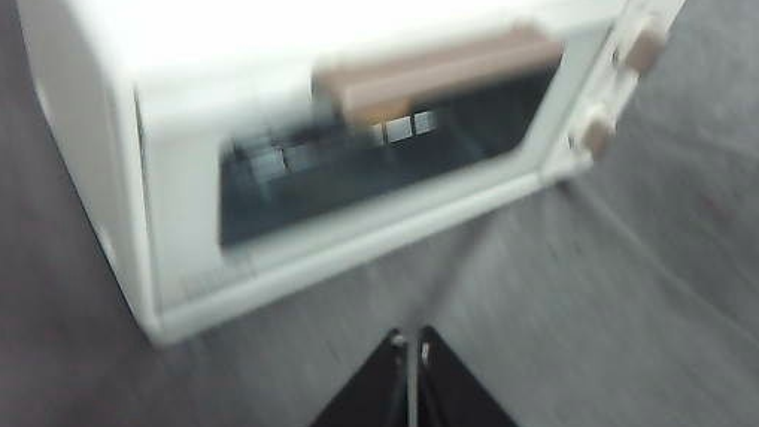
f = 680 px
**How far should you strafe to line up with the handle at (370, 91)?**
Left 0.7 inches.

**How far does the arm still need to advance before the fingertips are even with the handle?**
Approx. 6.9 inches.

